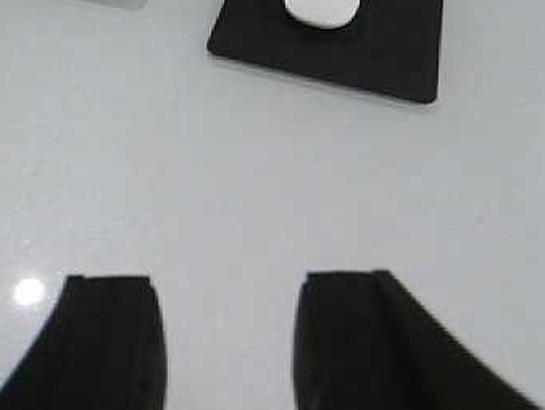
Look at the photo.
### Which one's nearer, point (136, 278) or point (376, 155)?
point (136, 278)

### Give me the range from the camera to point (415, 281).
45.5 cm

### Camera distance of point (403, 247)?
46.9 cm

### Camera distance of point (532, 157)?
53.4 cm

### quick q: point (128, 292) under 20 cm from the cam?
yep

### Could you estimate how far point (76, 5) is from the camera?
56.3 cm

